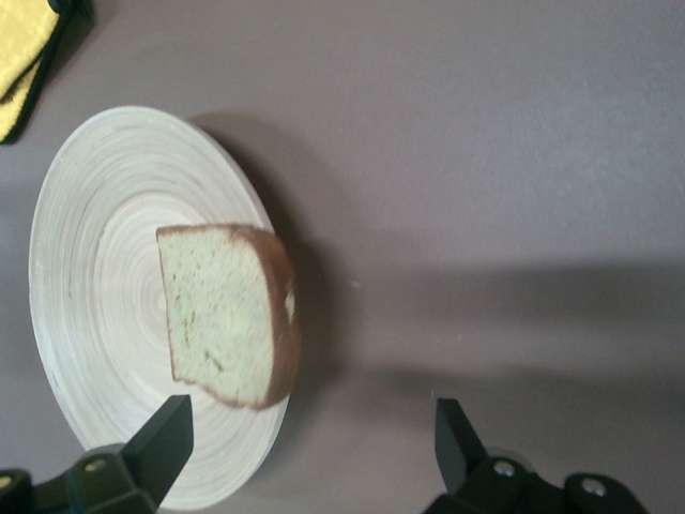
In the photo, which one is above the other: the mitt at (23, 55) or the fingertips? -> the mitt at (23, 55)
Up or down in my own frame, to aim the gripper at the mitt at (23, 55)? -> up
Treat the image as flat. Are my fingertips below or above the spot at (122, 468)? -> above
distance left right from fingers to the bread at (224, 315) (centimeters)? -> left 6.1 centimeters
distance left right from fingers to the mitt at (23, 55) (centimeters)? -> left 28.3 centimeters
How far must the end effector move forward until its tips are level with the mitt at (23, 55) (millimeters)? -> about 244 millimeters
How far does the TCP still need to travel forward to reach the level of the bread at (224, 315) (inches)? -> about 3.5 inches
